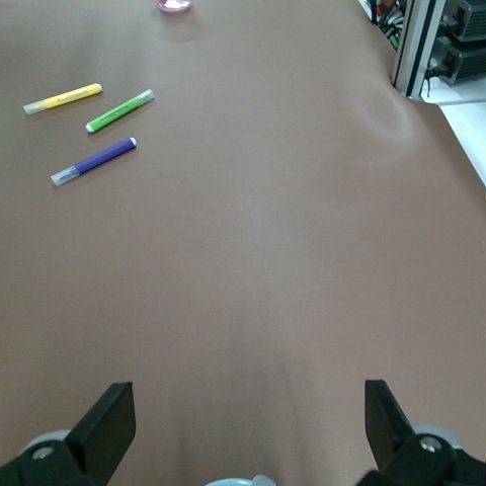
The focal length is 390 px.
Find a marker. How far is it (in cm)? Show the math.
Location: (128, 144)
Edges: (53, 181), (135, 140)
Size in the image = sqrt((135 - 53)^2 + (181 - 140)^2) = 92 px
True size: about 13.1 cm
Depth = focal length * true size / size in the image = 390 * 13.1 / 92 = 55.5 cm
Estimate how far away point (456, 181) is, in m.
0.537
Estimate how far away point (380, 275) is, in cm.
44.9
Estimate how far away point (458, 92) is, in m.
0.689
